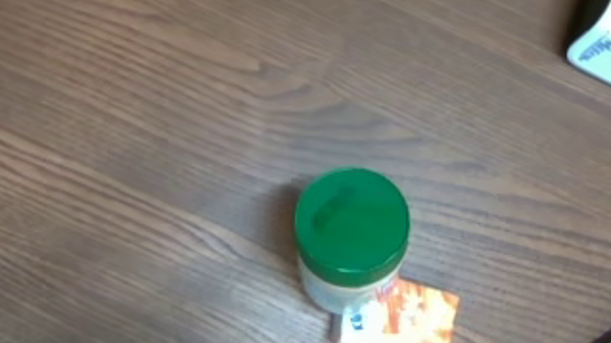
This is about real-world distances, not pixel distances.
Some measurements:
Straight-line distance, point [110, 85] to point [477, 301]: 30.3cm.
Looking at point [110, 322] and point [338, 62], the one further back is point [338, 62].
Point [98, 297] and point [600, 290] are 36.2cm apart.
